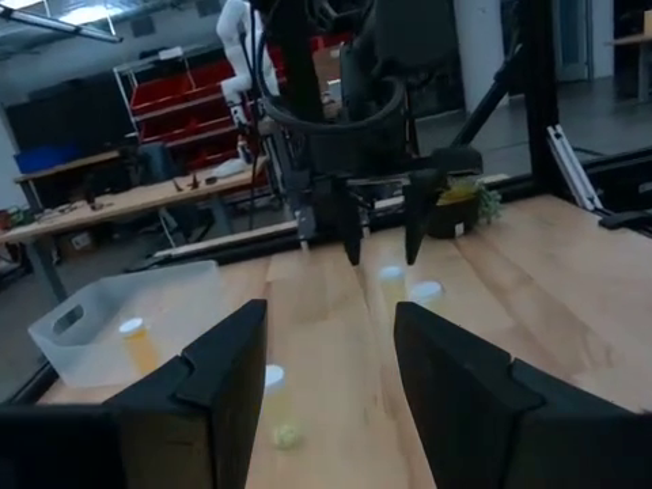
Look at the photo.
> distance from camera to pixel <491, 458>? Use inches. Leave out the unit.
3
> distance from camera to pixel <474, 188>? Use inches. Leave out the unit.
26
> distance from camera to pixel <158, 328>? Use inches. Leave out the unit.
18
